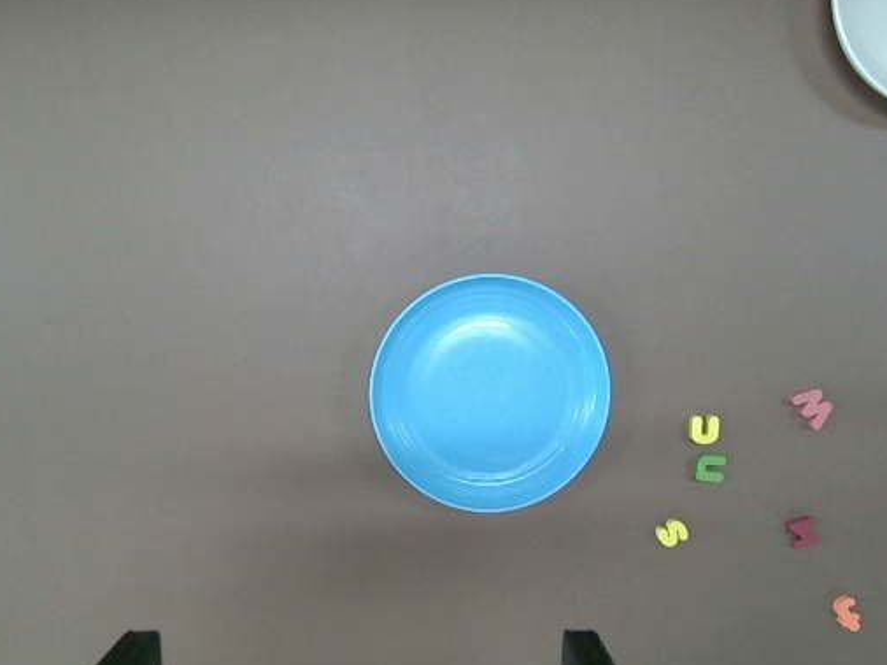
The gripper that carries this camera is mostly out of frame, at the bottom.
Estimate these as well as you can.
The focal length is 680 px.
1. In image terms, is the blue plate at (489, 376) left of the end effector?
No.
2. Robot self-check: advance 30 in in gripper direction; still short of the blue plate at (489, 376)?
No.
